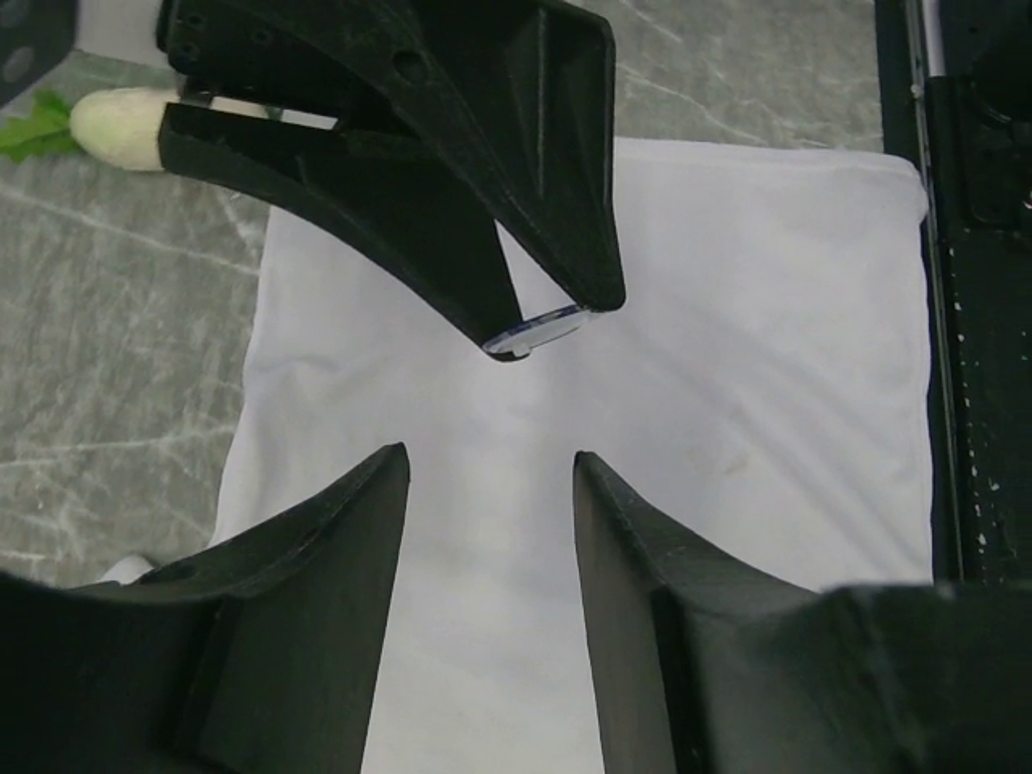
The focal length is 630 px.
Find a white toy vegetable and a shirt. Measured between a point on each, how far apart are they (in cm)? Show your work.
White toy vegetable: at (121, 126), depth ≈ 41.2 cm
Shirt: at (726, 405), depth ≈ 37.8 cm
Offset in the image plane ≈ 42.7 cm
Depth offset = 41.2 - 37.8 = 3.4 cm
Total distance = √(offset in the image plane² + depth offset²) = √(42.7² + 3.4²) = 42.8 cm
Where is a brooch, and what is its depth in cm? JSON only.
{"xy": [540, 331], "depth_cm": 18.4}
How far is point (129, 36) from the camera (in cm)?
16.1
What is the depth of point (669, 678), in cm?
6.0
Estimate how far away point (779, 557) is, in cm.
35.4
